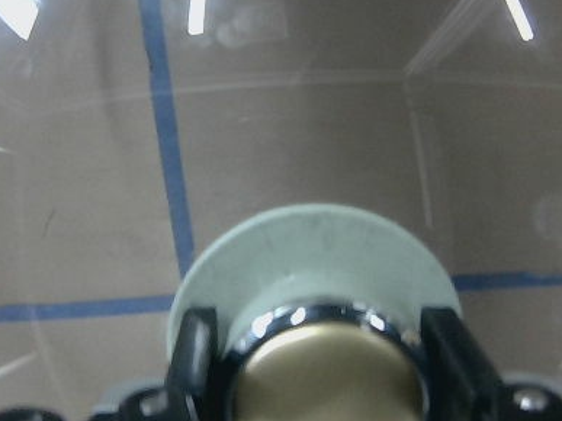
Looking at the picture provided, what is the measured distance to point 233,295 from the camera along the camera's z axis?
0.478 ft

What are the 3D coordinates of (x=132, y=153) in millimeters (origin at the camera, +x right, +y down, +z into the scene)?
(-74, -29, 336)

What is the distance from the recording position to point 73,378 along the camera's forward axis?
1.172 feet

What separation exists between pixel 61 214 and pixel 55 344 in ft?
0.23

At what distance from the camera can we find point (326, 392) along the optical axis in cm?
13.0

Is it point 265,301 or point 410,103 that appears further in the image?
point 410,103

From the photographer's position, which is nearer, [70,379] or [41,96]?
[41,96]

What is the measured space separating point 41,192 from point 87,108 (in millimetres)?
48

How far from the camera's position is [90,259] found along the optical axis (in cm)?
35.0

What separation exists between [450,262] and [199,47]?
16.5cm

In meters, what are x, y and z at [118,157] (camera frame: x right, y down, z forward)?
(-0.081, -0.026, 0.336)

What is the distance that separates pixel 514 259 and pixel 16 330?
0.26 m

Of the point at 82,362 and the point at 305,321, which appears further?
the point at 82,362

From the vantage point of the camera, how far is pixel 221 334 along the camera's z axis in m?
0.14

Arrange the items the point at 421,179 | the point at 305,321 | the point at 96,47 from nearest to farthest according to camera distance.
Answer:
the point at 305,321 → the point at 96,47 → the point at 421,179

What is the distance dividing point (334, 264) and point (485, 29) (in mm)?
206

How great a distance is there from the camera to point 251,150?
337 millimetres

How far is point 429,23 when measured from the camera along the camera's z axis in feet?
1.02

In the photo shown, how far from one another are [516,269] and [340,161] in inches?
4.19

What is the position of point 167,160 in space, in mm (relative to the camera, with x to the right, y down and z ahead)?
(-57, -25, 339)

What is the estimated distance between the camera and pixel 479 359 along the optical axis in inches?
4.97

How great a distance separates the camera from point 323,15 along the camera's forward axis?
1.018 feet

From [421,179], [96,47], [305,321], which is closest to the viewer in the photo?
[305,321]
